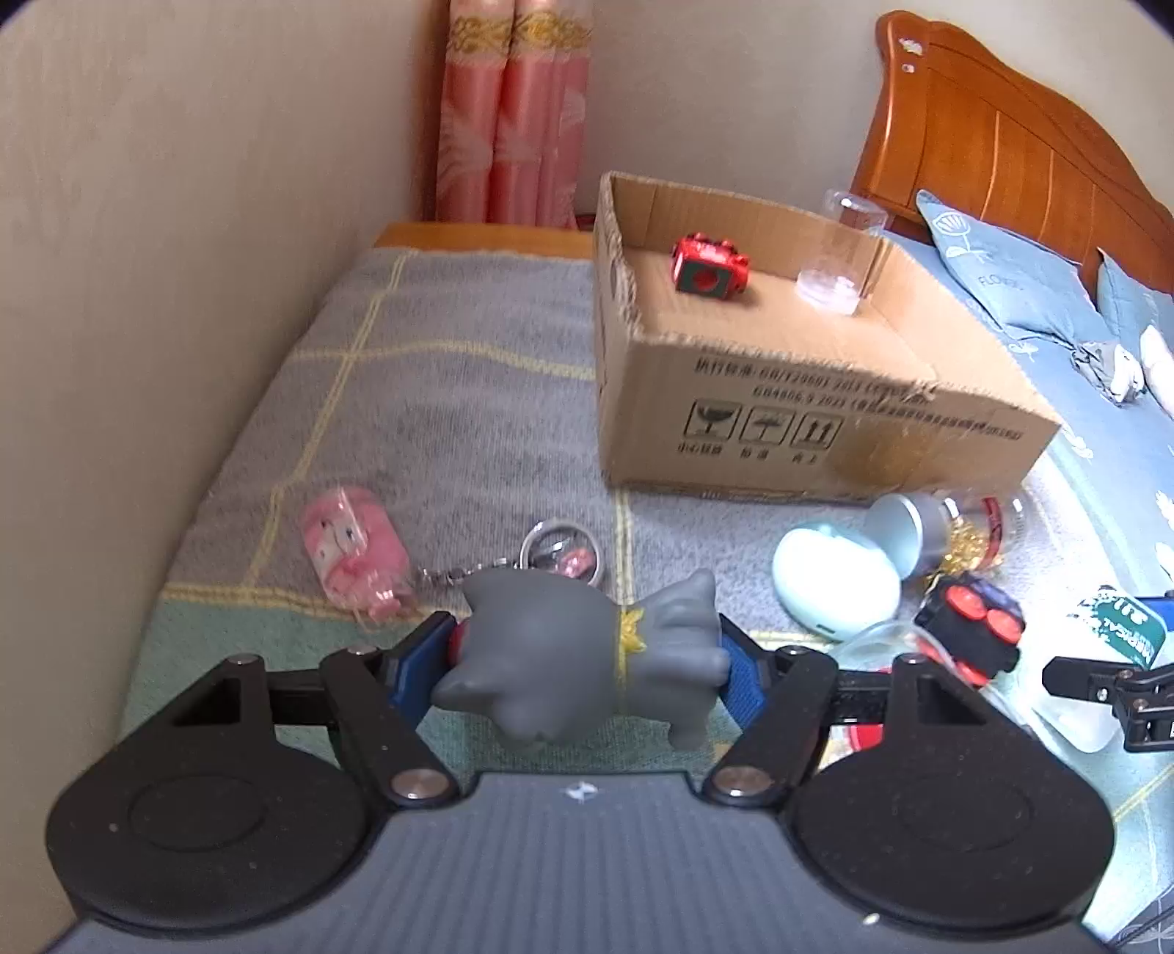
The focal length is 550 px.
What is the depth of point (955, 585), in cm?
18.2
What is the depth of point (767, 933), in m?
0.04
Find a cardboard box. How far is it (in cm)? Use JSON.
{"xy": [760, 392], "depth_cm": 19.7}
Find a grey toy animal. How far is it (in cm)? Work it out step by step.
Location: (548, 657)
Endpoints: (455, 656), (728, 659)
Apparent span = √((728 - 455)² + (659 - 656)²) = 273 px
True span ≈ 6.1 cm
Depth = focal length × true span / apparent span = 550 × 6.1 / 273 = 12.3 cm
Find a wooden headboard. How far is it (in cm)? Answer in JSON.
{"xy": [963, 127], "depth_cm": 86.2}
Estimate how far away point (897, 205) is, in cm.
101.2
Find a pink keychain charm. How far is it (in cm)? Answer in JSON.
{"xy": [356, 551], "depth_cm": 17.3}
